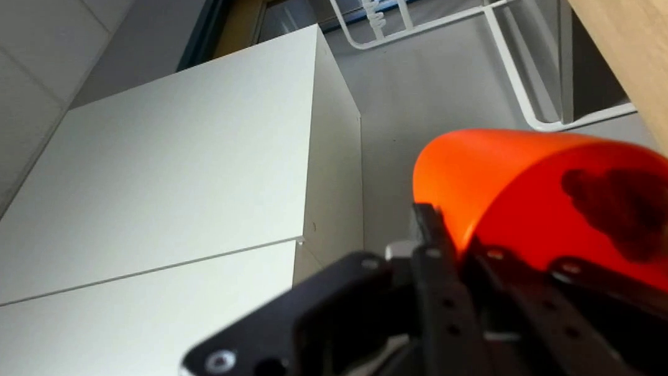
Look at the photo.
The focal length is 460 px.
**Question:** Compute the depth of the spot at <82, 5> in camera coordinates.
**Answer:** 1714 mm

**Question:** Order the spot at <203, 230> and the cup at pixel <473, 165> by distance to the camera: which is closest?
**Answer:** the cup at pixel <473, 165>

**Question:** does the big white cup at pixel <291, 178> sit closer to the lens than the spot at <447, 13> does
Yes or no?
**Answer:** not in view

